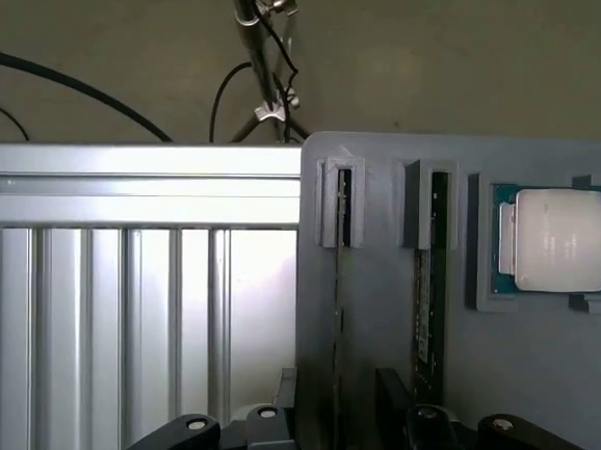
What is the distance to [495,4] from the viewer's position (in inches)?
41.60

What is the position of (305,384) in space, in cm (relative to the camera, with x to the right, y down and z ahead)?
(0.2, 6.9, 17.6)

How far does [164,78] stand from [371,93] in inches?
20.84

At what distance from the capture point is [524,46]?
1.054 m

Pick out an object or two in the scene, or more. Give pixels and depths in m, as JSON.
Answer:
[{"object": "grey holder tray", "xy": [556, 389], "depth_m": 0.178}, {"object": "slim metal rod", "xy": [253, 35], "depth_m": 0.383}, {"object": "processor", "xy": [558, 239], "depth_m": 0.164}, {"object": "ram", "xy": [428, 284], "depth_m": 0.163}]

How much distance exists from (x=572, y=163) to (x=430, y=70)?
974 mm

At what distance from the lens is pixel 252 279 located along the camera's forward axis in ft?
0.611

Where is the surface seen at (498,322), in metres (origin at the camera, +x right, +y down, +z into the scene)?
(0.087, 0.043, 0.178)

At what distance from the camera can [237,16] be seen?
0.353 meters

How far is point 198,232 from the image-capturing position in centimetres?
18.6

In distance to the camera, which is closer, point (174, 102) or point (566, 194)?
point (566, 194)

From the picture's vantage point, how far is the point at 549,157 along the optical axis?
0.177m

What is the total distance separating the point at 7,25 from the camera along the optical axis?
1046mm

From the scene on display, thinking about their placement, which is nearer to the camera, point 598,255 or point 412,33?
point 598,255

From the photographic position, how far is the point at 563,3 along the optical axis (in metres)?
1.057

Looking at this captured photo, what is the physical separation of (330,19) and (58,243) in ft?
3.405

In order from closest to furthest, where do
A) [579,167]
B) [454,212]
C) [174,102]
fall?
[454,212] → [579,167] → [174,102]

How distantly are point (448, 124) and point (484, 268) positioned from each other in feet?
3.183
